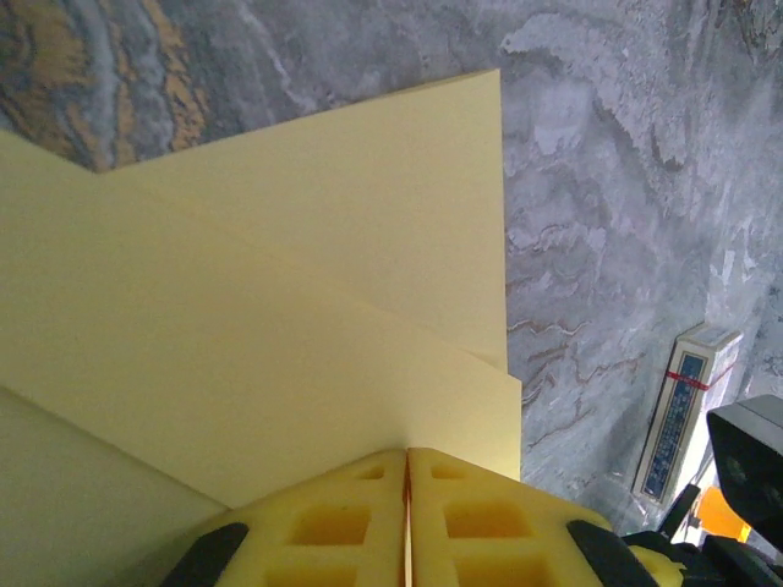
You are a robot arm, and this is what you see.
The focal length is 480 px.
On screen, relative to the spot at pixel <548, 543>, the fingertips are higher.
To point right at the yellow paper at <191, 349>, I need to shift 1.0 inches left and 1.6 inches up.
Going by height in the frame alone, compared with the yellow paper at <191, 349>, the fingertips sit lower.
